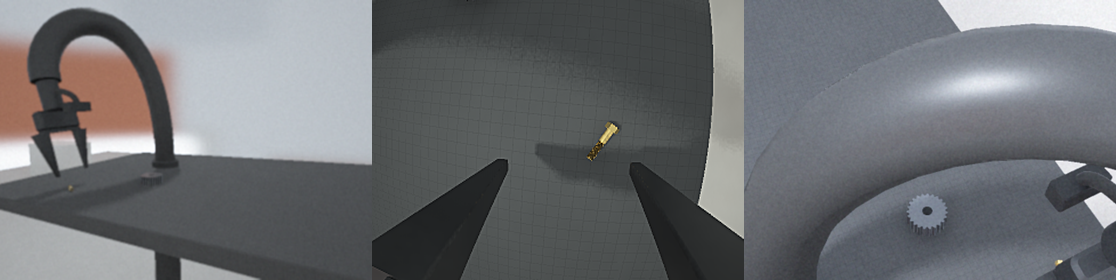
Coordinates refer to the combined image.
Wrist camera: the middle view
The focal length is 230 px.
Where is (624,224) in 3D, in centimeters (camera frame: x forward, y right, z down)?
(17.6, 5.4, 7.1)

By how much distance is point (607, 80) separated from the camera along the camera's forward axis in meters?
0.17

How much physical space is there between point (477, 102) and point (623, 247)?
17.3cm

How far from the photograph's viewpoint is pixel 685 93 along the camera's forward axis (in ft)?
0.53

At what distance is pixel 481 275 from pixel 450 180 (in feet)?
0.34

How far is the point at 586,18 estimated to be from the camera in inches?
6.35

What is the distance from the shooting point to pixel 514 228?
186 millimetres

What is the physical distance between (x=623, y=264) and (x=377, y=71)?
313 millimetres

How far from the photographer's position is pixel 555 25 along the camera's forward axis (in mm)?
164

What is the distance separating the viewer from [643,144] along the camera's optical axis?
0.551ft

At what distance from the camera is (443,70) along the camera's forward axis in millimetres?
178

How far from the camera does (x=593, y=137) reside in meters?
0.17

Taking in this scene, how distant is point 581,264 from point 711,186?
566 millimetres

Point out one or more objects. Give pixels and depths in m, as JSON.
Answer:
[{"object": "bolt", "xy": [602, 140], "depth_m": 0.163}]

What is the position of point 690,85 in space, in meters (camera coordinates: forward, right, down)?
(0.159, 0.107, -0.042)

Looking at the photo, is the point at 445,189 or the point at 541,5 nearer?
the point at 541,5
